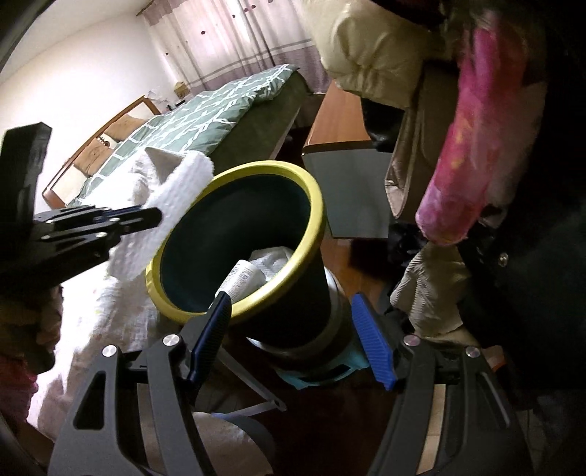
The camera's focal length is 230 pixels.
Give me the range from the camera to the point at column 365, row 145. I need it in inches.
19.0 inches
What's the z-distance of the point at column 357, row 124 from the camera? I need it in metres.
0.536 metres
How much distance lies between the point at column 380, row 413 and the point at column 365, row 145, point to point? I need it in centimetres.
82.3 centimetres
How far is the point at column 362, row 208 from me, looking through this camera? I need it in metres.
0.641 metres
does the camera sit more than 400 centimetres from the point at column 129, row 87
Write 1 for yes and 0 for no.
0
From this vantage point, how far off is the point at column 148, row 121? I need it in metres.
2.005 metres
